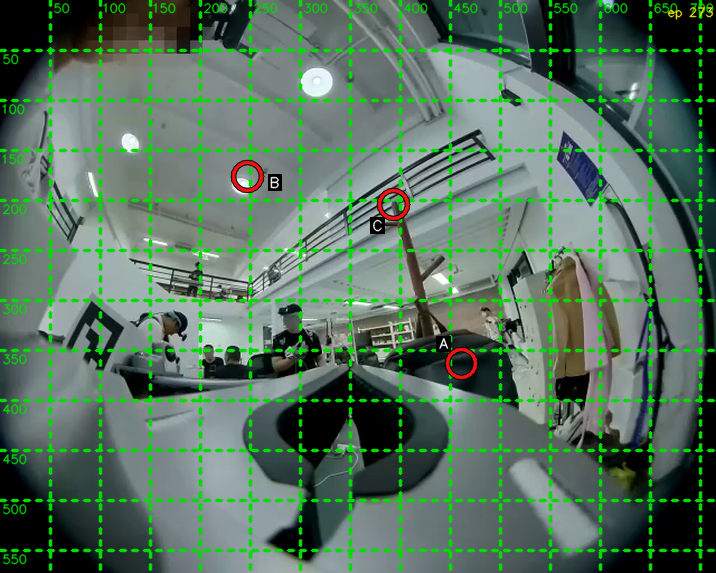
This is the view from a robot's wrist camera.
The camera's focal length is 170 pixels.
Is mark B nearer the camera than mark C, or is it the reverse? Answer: mark C
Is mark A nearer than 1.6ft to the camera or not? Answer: yes
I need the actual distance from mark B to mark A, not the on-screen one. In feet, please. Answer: 19.0ft
